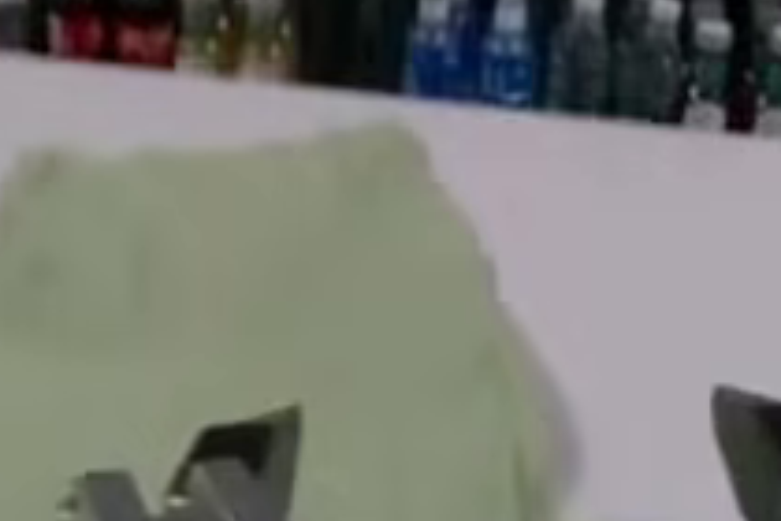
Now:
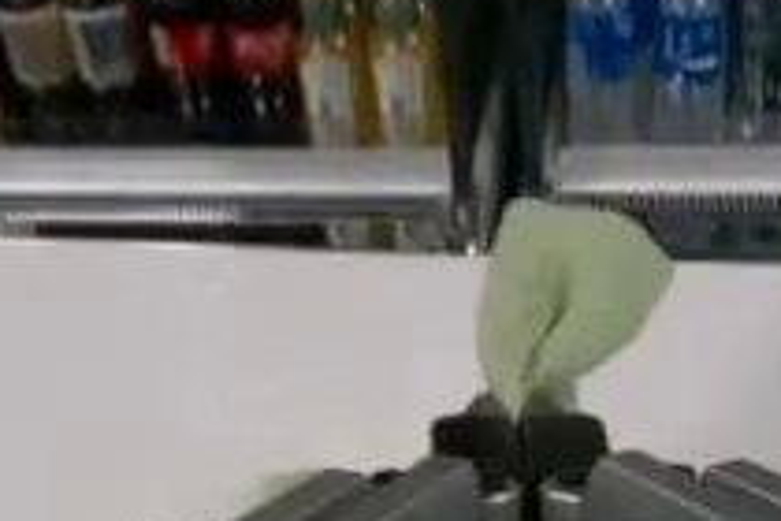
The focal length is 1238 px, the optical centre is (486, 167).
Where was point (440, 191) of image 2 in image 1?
hidden
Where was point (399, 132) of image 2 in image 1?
hidden
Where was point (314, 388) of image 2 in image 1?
[199, 141]
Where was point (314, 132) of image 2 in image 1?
hidden
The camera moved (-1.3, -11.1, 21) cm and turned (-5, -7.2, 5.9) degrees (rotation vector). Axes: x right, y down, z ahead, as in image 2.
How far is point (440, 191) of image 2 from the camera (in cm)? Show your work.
Match in image 1: hidden, so can't triangulate
Estimated depth: about 110.4 cm
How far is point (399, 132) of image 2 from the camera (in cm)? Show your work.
Match in image 1: hidden, so can't triangulate
Estimated depth: about 116.6 cm
